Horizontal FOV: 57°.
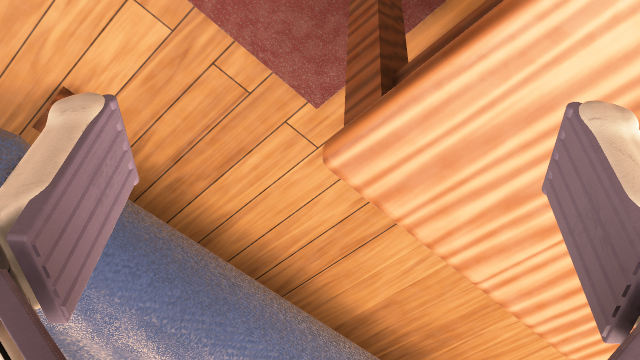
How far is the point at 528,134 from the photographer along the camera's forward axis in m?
0.707

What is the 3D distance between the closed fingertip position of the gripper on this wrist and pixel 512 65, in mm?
565

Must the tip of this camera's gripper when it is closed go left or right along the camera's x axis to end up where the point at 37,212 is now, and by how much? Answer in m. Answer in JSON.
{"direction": "left", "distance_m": 0.052}

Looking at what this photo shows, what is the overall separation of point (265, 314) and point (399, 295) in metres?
0.669

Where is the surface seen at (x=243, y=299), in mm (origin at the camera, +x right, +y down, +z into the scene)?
(-210, 327, 1628)

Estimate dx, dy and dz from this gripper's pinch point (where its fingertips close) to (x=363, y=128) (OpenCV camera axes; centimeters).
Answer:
(4.9, -5.4, 58.8)

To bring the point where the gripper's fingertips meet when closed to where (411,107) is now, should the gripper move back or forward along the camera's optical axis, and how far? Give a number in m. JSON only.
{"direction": "forward", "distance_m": 0.556}

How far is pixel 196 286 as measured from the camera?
1544 mm

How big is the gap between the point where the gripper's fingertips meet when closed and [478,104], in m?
0.581

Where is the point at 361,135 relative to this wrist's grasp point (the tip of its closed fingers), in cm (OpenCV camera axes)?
(4.7, -4.5, 59.0)

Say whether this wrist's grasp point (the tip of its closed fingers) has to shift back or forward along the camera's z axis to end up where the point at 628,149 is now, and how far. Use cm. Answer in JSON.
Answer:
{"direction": "back", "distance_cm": 2.5}

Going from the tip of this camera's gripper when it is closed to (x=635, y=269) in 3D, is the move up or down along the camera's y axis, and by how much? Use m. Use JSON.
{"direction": "down", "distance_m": 0.023}

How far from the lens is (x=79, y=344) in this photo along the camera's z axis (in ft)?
4.977

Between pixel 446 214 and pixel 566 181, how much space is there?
2.245ft

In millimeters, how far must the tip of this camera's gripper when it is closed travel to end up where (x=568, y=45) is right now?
574

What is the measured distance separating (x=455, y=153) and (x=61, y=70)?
4.183 feet

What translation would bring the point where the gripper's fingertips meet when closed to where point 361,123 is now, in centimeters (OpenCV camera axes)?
(4.7, -6.0, 59.1)

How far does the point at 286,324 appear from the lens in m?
1.696

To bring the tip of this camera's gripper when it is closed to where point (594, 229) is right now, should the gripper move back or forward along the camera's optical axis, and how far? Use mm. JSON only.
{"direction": "back", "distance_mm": 26}

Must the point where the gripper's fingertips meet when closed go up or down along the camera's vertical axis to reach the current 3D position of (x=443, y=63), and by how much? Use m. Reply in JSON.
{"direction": "up", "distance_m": 0.121}
